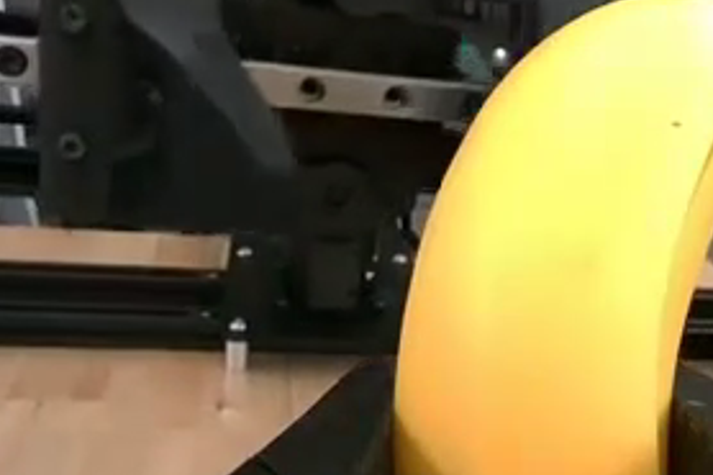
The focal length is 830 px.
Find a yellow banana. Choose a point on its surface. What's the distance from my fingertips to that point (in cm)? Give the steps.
Where the fingertips would meet: pixel (525, 395), depth ≈ 11.0 cm
Yellow banana: pixel (591, 175), depth ≈ 8.9 cm
Ahead = object depth - fingertip depth = 8.9 - 11.0 = -2.1 cm
Right of the fingertips ≈ 0.5 cm
Down from the fingertips ≈ -2.7 cm
Total distance = √(ahead² + right² + down²) = √((-2.1)² + 0.5² + (-2.7)²) = 3.5 cm
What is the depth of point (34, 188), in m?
0.18
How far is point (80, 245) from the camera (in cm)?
56.2
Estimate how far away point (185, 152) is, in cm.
15.0
